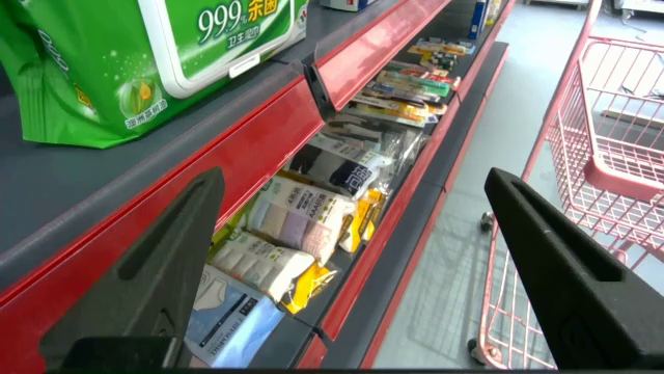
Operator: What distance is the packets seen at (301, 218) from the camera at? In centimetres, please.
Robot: Somewhere near 60.6cm.
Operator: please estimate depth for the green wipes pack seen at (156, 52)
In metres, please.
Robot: 0.162m or so.
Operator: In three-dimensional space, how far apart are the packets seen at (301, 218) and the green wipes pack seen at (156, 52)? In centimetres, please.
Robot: ~45.9cm
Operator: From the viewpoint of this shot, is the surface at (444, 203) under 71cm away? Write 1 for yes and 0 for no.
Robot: 0
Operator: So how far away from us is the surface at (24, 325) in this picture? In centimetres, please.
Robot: 12.1cm, roughly.
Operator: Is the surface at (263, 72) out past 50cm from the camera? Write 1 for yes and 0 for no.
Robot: 0
